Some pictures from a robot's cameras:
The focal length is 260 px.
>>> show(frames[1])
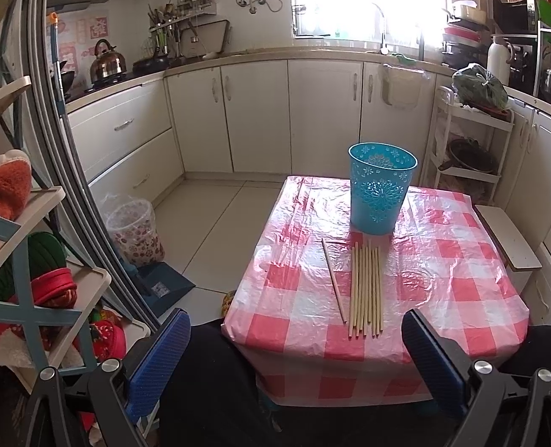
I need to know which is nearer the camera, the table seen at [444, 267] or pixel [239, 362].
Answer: pixel [239, 362]
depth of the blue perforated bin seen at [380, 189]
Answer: around 17.2 inches
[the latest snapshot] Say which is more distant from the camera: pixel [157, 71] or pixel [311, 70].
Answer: pixel [157, 71]
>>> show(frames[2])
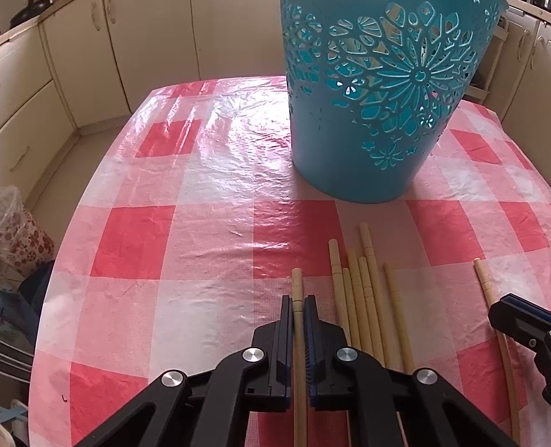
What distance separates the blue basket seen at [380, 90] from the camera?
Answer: around 4.0 inches
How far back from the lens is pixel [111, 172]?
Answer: around 7.5 inches
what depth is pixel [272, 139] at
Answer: around 8.5 inches
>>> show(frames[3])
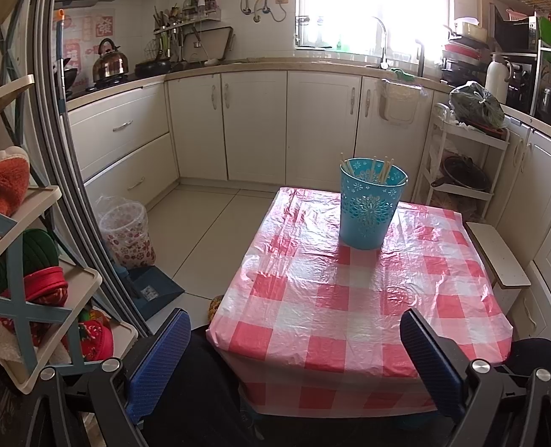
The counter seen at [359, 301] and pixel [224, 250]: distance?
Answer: around 33.9 inches
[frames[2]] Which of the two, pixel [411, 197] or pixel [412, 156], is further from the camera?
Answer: pixel [411, 197]
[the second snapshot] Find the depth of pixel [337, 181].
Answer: around 6.4 inches
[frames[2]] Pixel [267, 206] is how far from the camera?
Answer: around 6.7 inches
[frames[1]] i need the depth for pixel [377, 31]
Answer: around 51.5 inches
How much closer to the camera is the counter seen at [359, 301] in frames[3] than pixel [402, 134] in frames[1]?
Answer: 30.1 inches
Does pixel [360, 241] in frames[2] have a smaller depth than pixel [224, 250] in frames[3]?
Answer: yep
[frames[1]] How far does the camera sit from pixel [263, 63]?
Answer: around 45.1 inches
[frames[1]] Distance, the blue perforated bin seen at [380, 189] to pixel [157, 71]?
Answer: around 61.6 inches
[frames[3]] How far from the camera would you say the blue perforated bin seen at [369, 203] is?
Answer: around 17.6 inches
